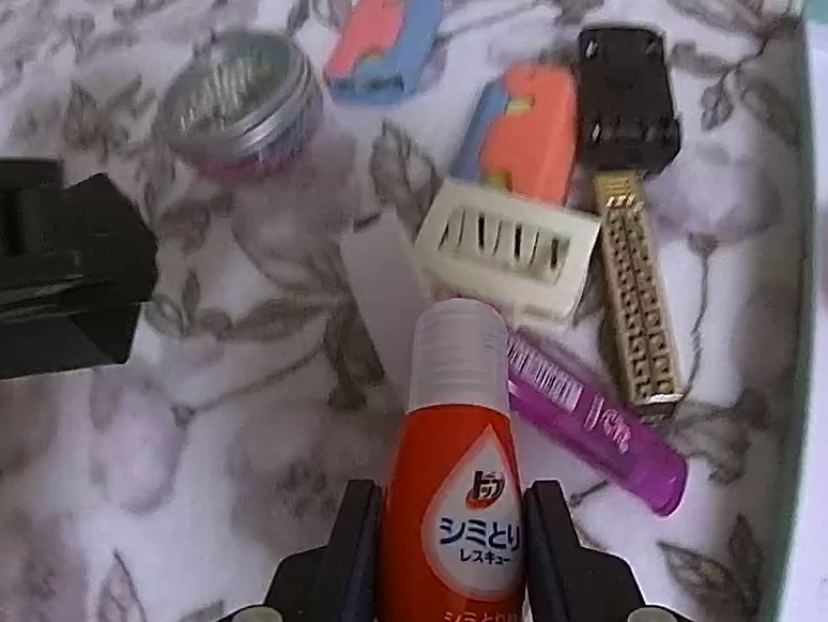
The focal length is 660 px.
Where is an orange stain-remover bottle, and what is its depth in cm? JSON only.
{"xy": [454, 555], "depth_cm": 10.1}
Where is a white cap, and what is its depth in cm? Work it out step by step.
Pixel: (460, 337)
Edge pixels: (411, 353), (507, 356)
Span in the image = √((507 - 411)² + (356 - 353)²) = 96 px
Actual span ≈ 1.8 cm
Distance from the camera = focal length · actual span / span in the image = 660 · 1.8 / 96 = 12.4 cm
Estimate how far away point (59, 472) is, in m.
0.22
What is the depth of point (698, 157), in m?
0.23
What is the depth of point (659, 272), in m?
0.19
